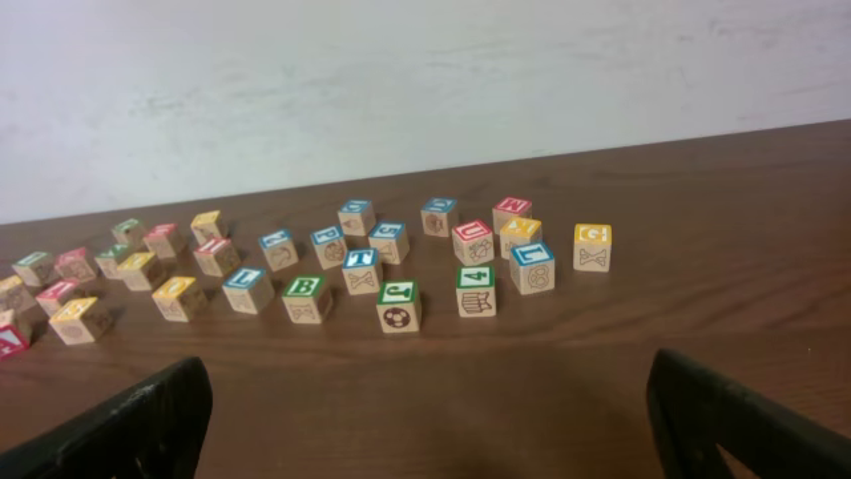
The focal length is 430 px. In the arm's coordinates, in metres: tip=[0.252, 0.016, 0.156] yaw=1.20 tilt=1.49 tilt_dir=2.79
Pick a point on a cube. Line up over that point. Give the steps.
Cube: pixel (309, 301)
Where the gripper would land: below the image
Gap right in the image: about -0.119 m
Gap up in the image: about 0.220 m
Image right, in the arm's axes = (cos(yaw), sin(yaw)) = (cos(1.20), sin(1.20)) = (0.362, 0.932)
Image up, in the arm's axes = (-sin(yaw), cos(yaw)) = (-0.932, 0.362)
Move = gap right * image right + gap up * image up = -0.119 * (0.362, 0.932) + 0.220 * (-0.932, 0.362) = (-0.248, -0.031) m
Goal = tip + move = (0.252, 0.016) + (-0.248, -0.031) = (0.004, -0.015) m
Length of the move = sqrt((-0.248)^2 + (-0.031)^2) = 0.250 m
Already lined up (within 0.02 m)? 0.250 >= 0.02, so no
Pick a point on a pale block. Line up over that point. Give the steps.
Pale block: pixel (388, 237)
Where the gripper would land: below the image
Gap right in the image: about -0.055 m
Gap up in the image: about 0.297 m
Image right, in the arm's axes = (cos(yaw), sin(yaw)) = (cos(1.20), sin(1.20)) = (0.362, 0.932)
Image up, in the arm's axes = (-sin(yaw), cos(yaw)) = (-0.932, 0.362)
Move = gap right * image right + gap up * image up = -0.055 * (0.362, 0.932) + 0.297 * (-0.932, 0.362) = (-0.297, 0.056) m
Goal = tip + move = (0.252, 0.016) + (-0.297, 0.056) = (-0.045, 0.072) m
Length of the move = sqrt((-0.297)^2 + 0.056^2) = 0.302 m
Already lined up (within 0.02 m)? 0.302 >= 0.02, so no
